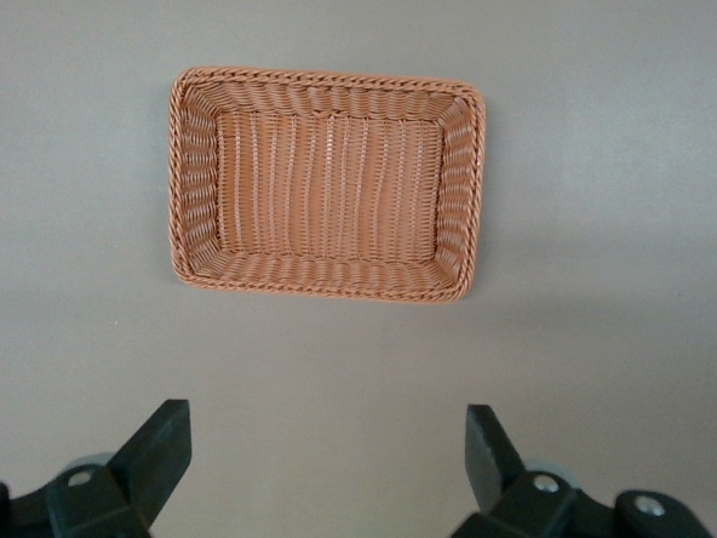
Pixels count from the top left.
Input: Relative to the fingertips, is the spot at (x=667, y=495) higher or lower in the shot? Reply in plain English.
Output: In the shot, the spot at (x=667, y=495) appears lower than the fingertips.
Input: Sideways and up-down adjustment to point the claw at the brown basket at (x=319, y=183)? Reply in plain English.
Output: Depth aside, aligning with the brown basket needs a move of 4 centimetres left and 11 centimetres up.
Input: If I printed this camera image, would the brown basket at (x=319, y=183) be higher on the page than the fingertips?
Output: Yes.
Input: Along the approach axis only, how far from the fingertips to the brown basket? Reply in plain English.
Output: Moving straight along its axis, the tool tip reaches the level of the brown basket after 42 centimetres.
